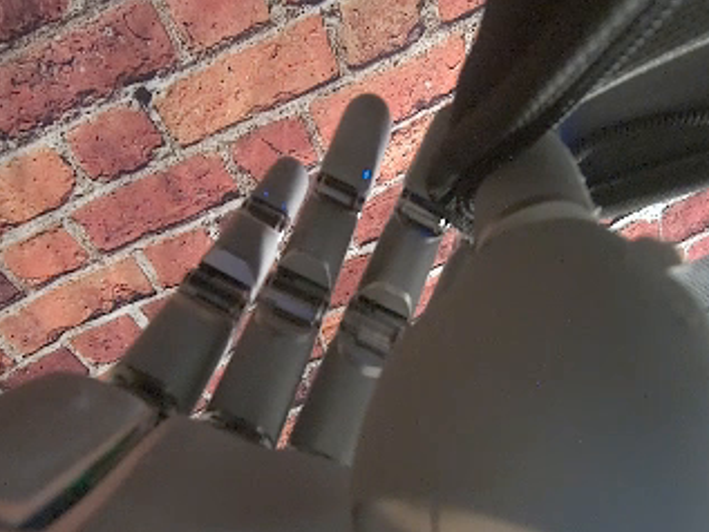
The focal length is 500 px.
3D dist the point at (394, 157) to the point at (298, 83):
14 centimetres
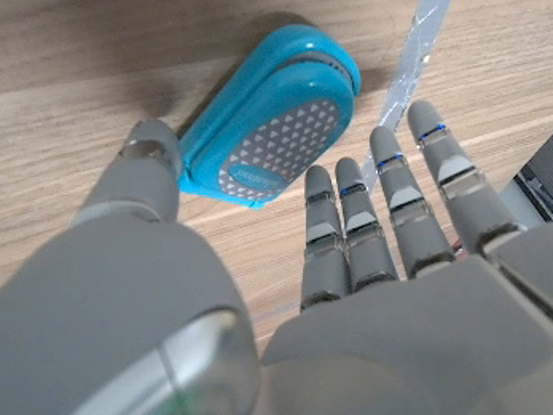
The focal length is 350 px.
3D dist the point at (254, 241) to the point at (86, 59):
17 centimetres
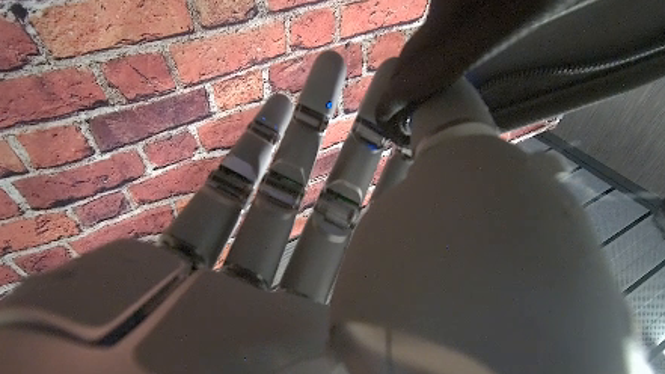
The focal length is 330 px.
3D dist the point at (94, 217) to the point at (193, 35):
36 centimetres
